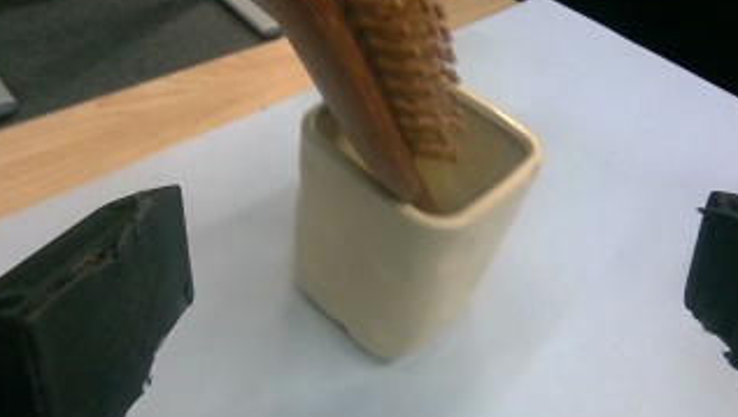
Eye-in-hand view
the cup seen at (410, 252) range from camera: 0.186 meters
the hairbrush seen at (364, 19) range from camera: 0.121 meters
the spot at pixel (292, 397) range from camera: 0.239 meters
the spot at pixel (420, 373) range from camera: 0.254 meters
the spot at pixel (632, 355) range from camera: 0.277 meters
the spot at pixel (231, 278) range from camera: 0.276 meters
